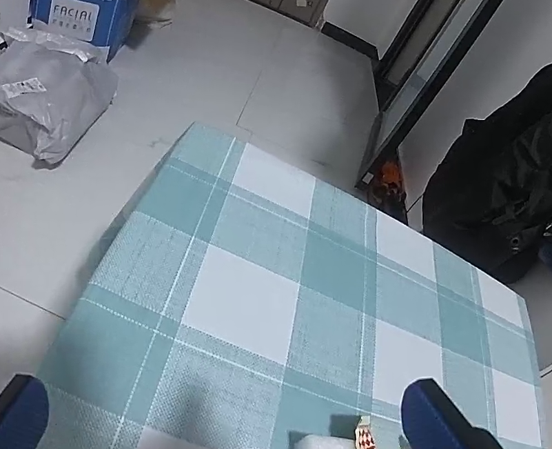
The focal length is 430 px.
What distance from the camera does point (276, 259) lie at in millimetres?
324

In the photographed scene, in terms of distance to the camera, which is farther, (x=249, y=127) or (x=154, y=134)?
(x=249, y=127)

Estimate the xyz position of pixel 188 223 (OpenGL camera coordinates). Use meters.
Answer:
(-0.064, 0.001, -0.308)

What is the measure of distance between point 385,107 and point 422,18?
690mm

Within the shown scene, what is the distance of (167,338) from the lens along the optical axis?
24.2 cm

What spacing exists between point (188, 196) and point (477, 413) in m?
0.308

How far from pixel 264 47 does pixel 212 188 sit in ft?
5.280

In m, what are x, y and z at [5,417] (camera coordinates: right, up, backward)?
(-0.057, -0.041, -0.070)

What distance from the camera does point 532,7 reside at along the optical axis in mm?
846

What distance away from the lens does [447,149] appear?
1.087 m

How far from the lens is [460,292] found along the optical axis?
409 millimetres

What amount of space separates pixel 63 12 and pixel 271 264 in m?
1.141

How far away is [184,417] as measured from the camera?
0.215 metres

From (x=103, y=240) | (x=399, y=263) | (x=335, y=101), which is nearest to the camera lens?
(x=399, y=263)

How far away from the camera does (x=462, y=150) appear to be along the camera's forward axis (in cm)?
73.8

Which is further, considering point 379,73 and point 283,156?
point 379,73

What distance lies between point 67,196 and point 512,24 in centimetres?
117.8

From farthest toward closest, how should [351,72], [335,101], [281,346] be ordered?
[351,72]
[335,101]
[281,346]

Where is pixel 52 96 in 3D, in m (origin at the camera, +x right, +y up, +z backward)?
(-0.461, 0.282, -0.782)

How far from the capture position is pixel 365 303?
0.338m

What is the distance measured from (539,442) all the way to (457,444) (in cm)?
37.5

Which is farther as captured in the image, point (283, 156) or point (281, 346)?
point (283, 156)

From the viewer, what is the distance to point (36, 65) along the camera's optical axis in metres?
0.831
